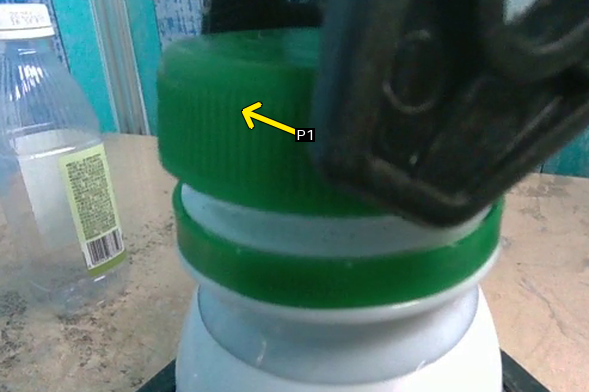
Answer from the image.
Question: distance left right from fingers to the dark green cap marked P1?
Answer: left: 0.9 cm

